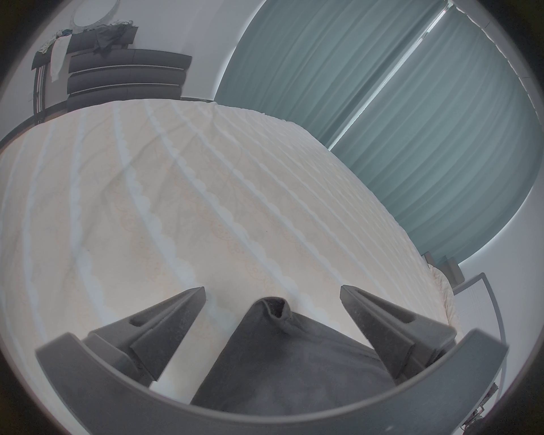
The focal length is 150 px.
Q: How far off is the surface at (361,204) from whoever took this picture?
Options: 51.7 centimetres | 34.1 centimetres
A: 51.7 centimetres
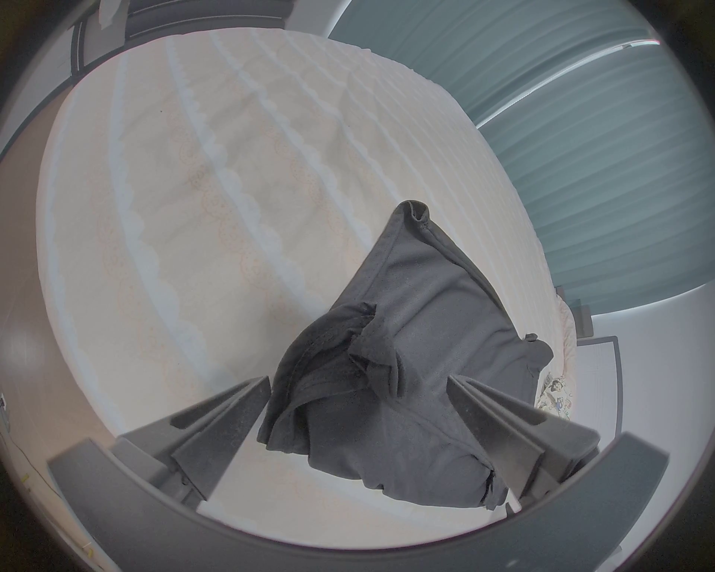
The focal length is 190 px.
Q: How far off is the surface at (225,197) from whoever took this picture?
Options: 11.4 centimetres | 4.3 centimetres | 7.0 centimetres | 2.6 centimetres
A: 11.4 centimetres
